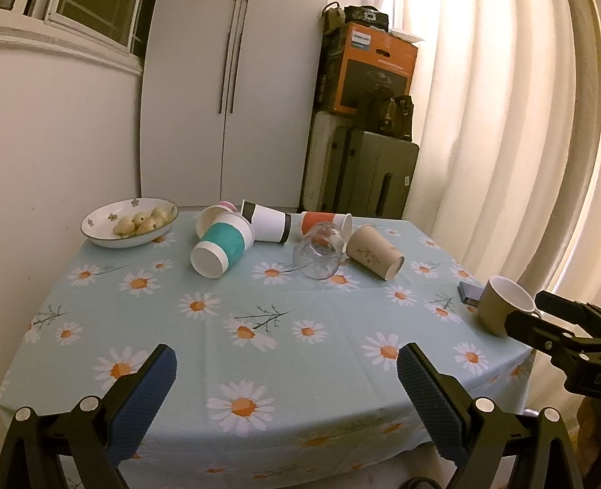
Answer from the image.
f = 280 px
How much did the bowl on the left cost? I can't tell the bowl's price from a photo.
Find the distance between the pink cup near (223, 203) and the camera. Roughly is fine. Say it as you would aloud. fifty centimetres
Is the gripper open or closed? It is open.
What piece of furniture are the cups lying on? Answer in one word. Table
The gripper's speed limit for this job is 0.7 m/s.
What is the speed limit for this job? 0.7 m/s
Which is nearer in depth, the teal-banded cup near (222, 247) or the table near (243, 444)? the table
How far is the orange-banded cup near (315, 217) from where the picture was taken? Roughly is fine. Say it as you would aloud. fifty-one centimetres
